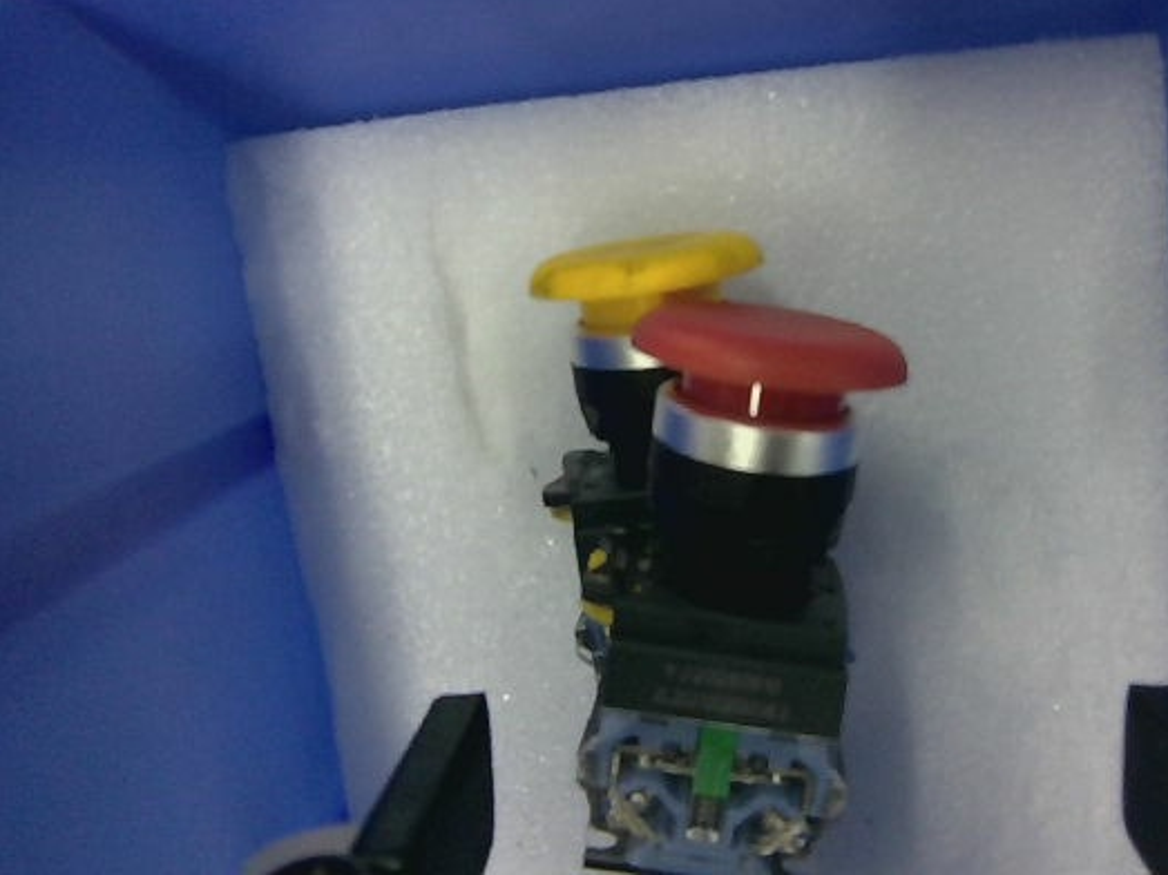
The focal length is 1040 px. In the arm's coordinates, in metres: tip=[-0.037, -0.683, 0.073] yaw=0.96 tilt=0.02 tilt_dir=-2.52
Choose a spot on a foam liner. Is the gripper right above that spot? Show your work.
Foam liner: at (968, 204)
Where the gripper would land: (799, 714)
Gap right in the image: about 0.034 m
Gap up in the image: about 0.079 m
Image right, in the arm's axes = (cos(yaw), sin(yaw)) = (cos(0.96), sin(0.96)) = (0.574, 0.819)
Image up, in the arm's axes = (-sin(yaw), cos(yaw)) = (-0.819, 0.574)
Move = gap right * image right + gap up * image up = 0.034 * (0.574, 0.819) + 0.079 * (-0.819, 0.574) = (-0.045, 0.073) m
Target = tip + move = (-0.037, -0.683) + (-0.045, 0.073) = (-0.082, -0.610) m
Length of the move = sqrt((-0.045)^2 + 0.073^2) = 0.086 m
Lined up (within 0.02 m)? 0.086 >= 0.02, so no
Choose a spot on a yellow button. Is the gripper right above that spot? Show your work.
Yellow button: at (619, 282)
Where the gripper would land: (799, 714)
Gap right in the image: about -0.025 m
Gap up in the image: about 0.068 m
Image right, in the arm's axes = (cos(yaw), sin(yaw)) = (cos(0.96), sin(0.96)) = (0.574, 0.819)
Image up, in the arm's axes = (-sin(yaw), cos(yaw)) = (-0.819, 0.574)
Move = gap right * image right + gap up * image up = -0.025 * (0.574, 0.819) + 0.068 * (-0.819, 0.574) = (-0.070, 0.019) m
Target = tip + move = (-0.037, -0.683) + (-0.070, 0.019) = (-0.107, -0.664) m
Length of the move = sqrt((-0.070)^2 + 0.019^2) = 0.073 m
Lined up (within 0.02 m)? 0.073 >= 0.02, so no
